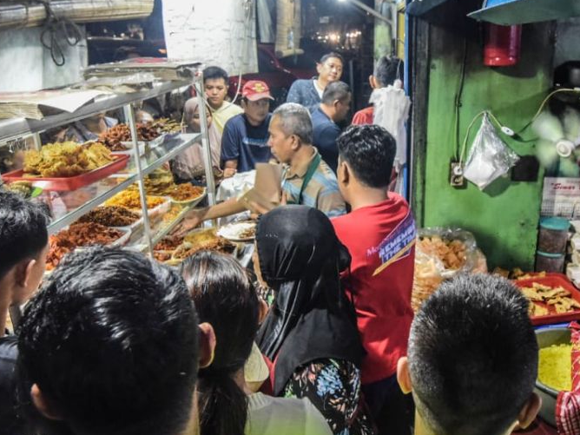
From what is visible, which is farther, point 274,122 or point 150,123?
point 150,123

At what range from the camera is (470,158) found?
13.5ft

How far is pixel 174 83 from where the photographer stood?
411 cm

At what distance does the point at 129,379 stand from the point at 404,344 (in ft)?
7.23

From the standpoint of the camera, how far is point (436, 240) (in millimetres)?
4144

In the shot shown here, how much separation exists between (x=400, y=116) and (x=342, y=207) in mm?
1840

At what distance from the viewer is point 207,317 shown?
1689 millimetres

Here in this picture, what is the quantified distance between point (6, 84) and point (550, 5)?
4187mm

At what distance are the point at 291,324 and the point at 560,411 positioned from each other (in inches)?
65.7

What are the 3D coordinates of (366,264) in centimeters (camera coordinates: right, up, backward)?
(40, -25, -272)

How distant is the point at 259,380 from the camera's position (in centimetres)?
196

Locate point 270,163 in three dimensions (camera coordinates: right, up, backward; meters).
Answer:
(-0.15, 0.41, -4.12)

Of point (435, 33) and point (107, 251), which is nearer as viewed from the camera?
point (107, 251)

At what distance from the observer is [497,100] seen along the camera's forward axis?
159 inches

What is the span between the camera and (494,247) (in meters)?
4.34

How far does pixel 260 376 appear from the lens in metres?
1.98

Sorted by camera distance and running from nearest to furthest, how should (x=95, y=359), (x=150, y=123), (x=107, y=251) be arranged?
(x=95, y=359) → (x=107, y=251) → (x=150, y=123)

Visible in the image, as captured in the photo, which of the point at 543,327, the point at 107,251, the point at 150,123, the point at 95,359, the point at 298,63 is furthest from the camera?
the point at 298,63

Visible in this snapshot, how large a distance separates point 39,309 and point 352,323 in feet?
5.32

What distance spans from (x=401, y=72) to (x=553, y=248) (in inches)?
132

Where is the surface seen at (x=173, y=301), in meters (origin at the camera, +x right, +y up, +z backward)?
(-0.23, -0.17, -1.05)

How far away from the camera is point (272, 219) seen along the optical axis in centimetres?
233

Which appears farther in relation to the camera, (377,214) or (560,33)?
(560,33)
